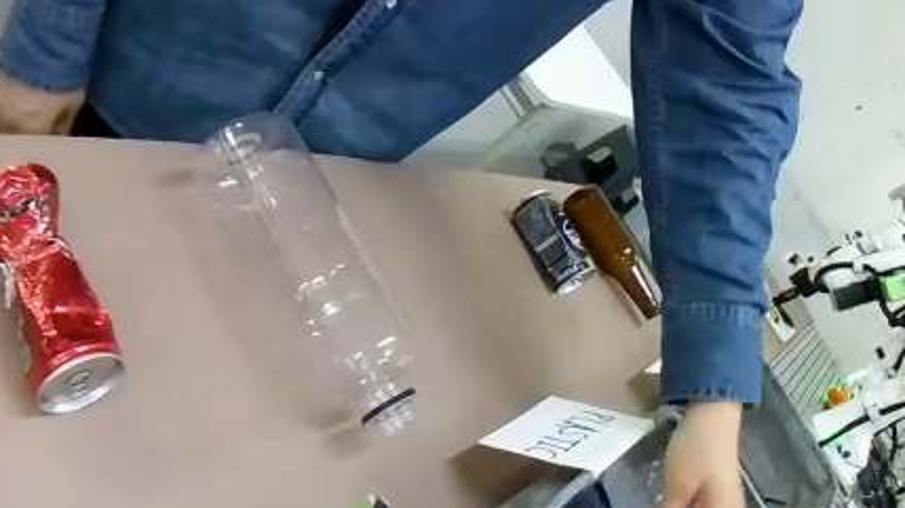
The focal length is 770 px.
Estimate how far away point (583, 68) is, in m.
1.64
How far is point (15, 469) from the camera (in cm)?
30.9
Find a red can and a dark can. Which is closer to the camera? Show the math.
Red can: at (74, 365), depth ≈ 32.2 cm
Dark can: at (543, 224), depth ≈ 84.6 cm
Depths: 32.2 < 84.6
Closer to the camera: red can
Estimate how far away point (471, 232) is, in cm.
78.2
